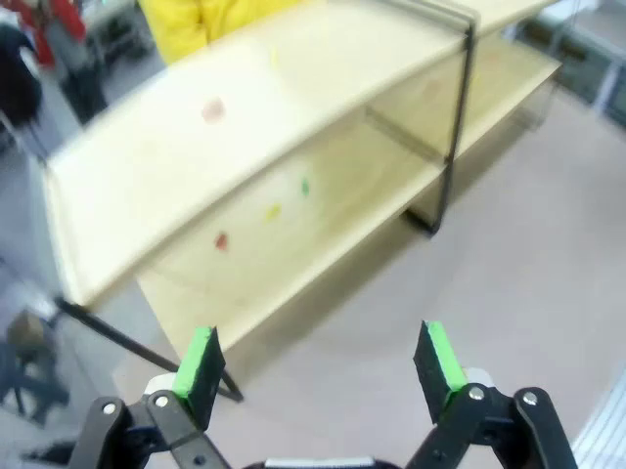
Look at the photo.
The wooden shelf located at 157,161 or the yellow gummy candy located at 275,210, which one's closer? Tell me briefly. Going with the wooden shelf.
